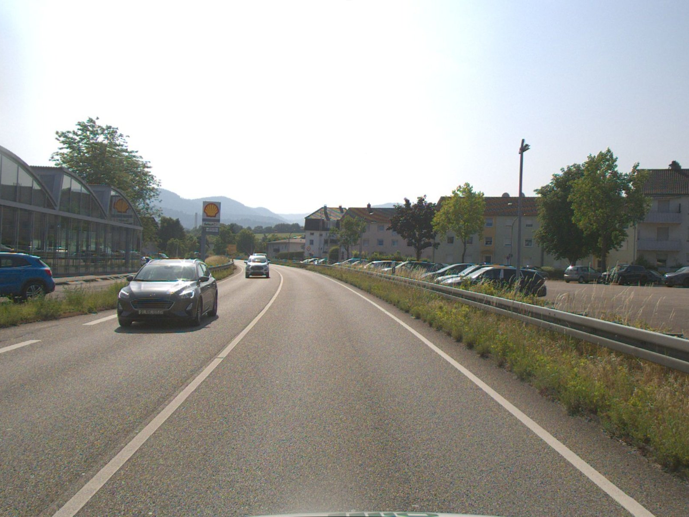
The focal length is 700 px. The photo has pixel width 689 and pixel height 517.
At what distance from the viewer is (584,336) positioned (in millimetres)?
9039

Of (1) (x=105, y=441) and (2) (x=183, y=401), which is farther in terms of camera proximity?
(2) (x=183, y=401)

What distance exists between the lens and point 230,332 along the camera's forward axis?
14758mm

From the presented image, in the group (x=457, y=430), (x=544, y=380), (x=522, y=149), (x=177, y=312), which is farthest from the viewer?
(x=522, y=149)

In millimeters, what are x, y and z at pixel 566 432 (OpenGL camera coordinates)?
(2007, -1496, -6277)

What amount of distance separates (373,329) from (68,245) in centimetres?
3651

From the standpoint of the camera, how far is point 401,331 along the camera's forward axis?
15197 millimetres

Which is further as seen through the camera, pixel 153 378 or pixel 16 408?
pixel 153 378

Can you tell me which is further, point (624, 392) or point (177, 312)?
point (177, 312)

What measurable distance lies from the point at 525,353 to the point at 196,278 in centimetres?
1087

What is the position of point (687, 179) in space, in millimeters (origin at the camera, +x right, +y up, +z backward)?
(37487, 8209, -75756)

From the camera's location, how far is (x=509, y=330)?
11000 mm

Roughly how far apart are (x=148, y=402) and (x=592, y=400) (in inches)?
182

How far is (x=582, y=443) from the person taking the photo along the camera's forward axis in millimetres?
5927

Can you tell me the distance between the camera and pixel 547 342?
10.2 metres

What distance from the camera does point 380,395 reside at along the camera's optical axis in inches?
315

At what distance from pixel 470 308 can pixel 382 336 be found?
6.02 ft

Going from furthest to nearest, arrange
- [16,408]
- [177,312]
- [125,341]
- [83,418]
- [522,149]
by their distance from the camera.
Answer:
[522,149], [177,312], [125,341], [16,408], [83,418]

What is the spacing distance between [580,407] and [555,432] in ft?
3.10

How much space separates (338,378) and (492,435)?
321 centimetres

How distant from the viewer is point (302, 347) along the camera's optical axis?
40.2 ft

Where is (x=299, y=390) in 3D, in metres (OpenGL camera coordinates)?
(-0.53, -1.49, -8.22)

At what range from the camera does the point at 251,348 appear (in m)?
12.1
